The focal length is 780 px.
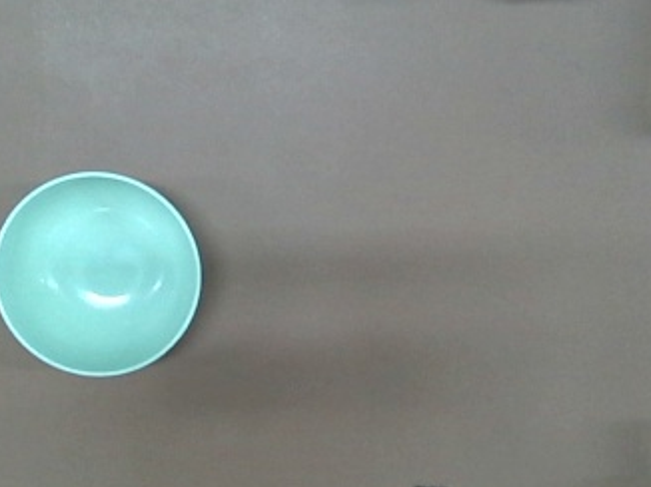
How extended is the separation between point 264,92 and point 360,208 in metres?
0.106

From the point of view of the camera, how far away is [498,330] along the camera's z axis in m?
0.579

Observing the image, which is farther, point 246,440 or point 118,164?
point 246,440

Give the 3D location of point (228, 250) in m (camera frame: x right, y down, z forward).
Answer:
(-0.070, 0.005, 0.550)

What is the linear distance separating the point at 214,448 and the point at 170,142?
22.7 centimetres

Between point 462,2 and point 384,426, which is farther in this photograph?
point 384,426

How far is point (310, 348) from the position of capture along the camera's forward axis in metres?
0.566

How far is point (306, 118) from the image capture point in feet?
1.774

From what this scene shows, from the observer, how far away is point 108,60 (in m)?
0.519

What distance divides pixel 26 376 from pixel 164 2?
0.935ft

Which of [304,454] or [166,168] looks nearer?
[166,168]

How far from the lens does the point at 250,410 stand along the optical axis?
568mm

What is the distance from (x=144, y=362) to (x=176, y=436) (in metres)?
0.088

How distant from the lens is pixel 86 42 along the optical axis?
20.28 inches

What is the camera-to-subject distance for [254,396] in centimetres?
56.7

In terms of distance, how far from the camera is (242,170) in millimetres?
542

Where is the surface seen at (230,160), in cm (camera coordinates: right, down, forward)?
(-6.7, -5.8, 54.0)

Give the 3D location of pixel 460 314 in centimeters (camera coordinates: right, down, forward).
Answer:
(9.6, 5.1, 57.4)

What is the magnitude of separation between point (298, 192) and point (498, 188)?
142mm

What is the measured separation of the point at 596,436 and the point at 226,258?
1.001 feet

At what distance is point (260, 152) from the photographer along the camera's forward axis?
0.541 m
